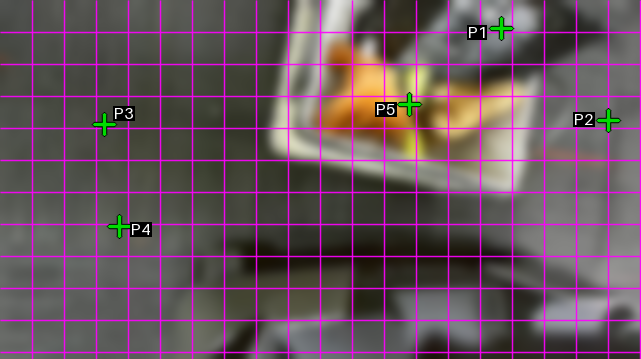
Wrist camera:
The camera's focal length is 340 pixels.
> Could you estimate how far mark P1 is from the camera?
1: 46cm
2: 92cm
1
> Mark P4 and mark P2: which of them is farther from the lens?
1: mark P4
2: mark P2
2
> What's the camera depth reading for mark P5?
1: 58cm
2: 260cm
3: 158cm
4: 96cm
1
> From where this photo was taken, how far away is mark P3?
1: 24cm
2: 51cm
2
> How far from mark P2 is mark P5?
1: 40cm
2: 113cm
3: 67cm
3
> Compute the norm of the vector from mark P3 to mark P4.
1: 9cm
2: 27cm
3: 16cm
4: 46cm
3
